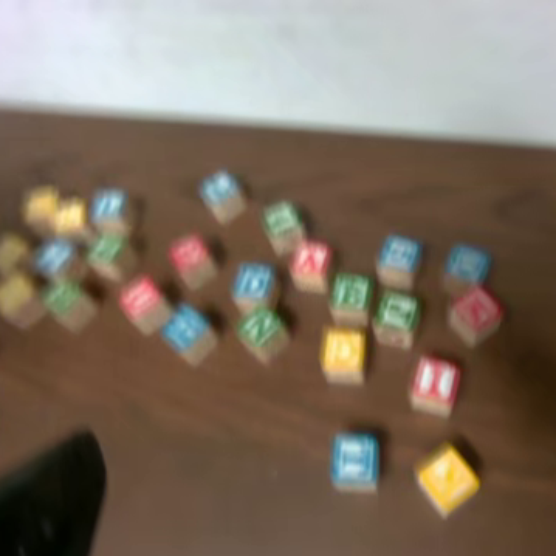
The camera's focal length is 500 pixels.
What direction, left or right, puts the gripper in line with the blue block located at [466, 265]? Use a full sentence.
For alignment with the blue block located at [466, 265], the direction of travel is right.
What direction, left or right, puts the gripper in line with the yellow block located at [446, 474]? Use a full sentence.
For alignment with the yellow block located at [446, 474], the direction of travel is right.
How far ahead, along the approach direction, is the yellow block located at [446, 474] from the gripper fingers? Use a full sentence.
Along the gripper's pointing direction, the yellow block located at [446, 474] lies ahead of the fingertips by 0.184m.
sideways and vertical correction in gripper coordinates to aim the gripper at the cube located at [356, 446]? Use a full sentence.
In the tool frame, pointing the fingers straight at the cube located at [356, 446] calls for a shift of 0.006m right and 0.187m down.
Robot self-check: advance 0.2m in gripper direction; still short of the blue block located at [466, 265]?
Yes
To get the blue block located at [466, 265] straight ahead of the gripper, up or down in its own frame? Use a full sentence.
In the end effector's frame, the vertical direction toward the blue block located at [466, 265] is down.
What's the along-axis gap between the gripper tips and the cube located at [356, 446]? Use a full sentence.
The fingertips would come level with the cube located at [356, 446] after a forward move of 0.203m.
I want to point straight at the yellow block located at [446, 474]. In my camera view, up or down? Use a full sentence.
The gripper, to aim squarely at the yellow block located at [446, 474], must move in the image down.
